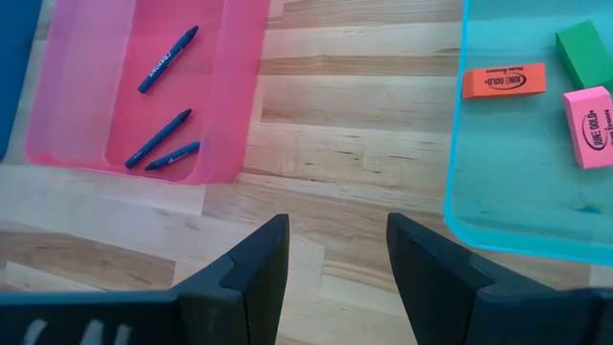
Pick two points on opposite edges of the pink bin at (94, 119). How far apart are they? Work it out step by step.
Physical size ≈ 19.1 cm
Edge pixels: (42, 67), (252, 95)
Size in pixels = √((252 − 42)² + (95 − 67)²) = 212 px
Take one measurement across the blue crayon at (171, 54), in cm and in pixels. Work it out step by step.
Physical size ≈ 8.8 cm
Edge pixels: (140, 91), (196, 26)
Size in pixels = √((196 − 140)² + (91 − 26)²) = 86 px
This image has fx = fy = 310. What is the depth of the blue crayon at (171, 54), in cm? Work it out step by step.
Depth = focal length × physical size / size in pixels = 310 × 8.8 / 86 = 31.7 cm
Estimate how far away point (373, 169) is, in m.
0.242
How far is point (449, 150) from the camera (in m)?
0.227
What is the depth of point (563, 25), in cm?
21.5
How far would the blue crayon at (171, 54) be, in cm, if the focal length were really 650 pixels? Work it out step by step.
Depth = focal length × physical size / size in pixels = 650 × 8.8 / 86 = 66.5 cm
